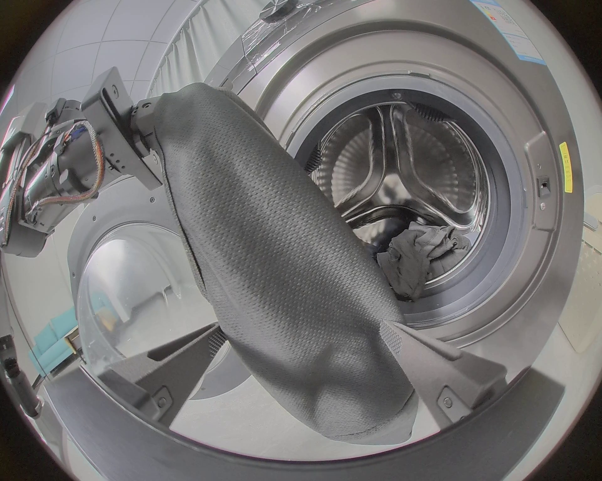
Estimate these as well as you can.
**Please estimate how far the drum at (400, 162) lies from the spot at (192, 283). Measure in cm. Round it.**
Around 52 cm.

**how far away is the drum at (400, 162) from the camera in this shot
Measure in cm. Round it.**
Around 35 cm.

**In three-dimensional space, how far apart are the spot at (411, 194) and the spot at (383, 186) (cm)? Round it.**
Around 8 cm.

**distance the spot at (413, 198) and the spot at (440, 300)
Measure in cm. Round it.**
Around 29 cm.

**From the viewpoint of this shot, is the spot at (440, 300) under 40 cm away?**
Yes.

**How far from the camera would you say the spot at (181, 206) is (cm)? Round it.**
Around 7 cm.

